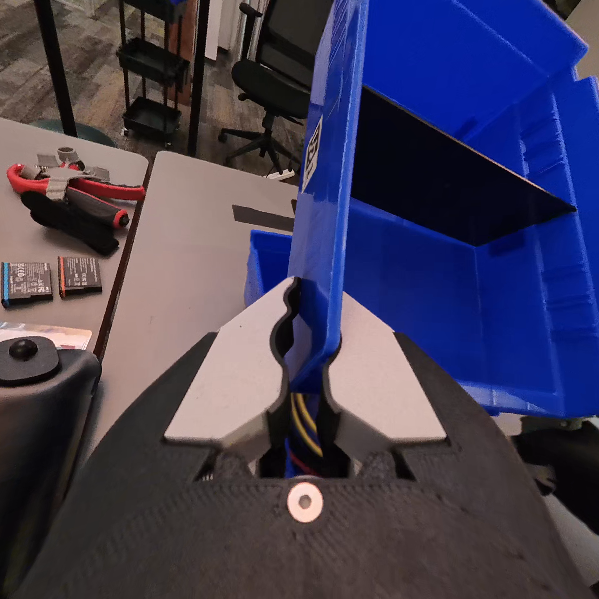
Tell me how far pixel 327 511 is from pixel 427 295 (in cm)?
20.6

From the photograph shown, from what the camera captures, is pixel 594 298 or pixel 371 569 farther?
pixel 594 298

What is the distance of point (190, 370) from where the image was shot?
8.1 cm

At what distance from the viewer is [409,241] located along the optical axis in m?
0.232

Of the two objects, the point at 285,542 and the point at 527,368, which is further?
the point at 527,368

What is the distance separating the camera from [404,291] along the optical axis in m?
0.218

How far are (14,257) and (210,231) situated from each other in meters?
0.240

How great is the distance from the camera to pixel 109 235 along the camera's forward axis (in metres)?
0.404

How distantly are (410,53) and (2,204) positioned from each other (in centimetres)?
51.0

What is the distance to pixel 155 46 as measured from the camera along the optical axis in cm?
172.7

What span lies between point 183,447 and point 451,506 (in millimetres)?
53

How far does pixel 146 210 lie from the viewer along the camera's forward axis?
0.454 meters

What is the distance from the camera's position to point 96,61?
2.262 meters

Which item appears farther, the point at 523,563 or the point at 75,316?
the point at 75,316

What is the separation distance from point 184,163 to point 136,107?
5.930ft

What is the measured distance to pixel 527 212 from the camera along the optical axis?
20.4 centimetres

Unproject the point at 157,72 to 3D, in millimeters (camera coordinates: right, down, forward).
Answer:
(-740, -1185, 1539)

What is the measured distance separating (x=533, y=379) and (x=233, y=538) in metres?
0.234

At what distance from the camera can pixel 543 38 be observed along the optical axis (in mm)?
213

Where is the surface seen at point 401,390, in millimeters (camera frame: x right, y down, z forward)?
(27, 24, 73)

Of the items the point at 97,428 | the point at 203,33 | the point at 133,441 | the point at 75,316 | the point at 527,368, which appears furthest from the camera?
the point at 203,33

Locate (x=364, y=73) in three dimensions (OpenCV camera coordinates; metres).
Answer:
(0.055, -0.189, 0.241)

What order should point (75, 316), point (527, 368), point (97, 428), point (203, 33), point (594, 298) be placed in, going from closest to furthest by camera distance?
point (594, 298) → point (527, 368) → point (97, 428) → point (75, 316) → point (203, 33)
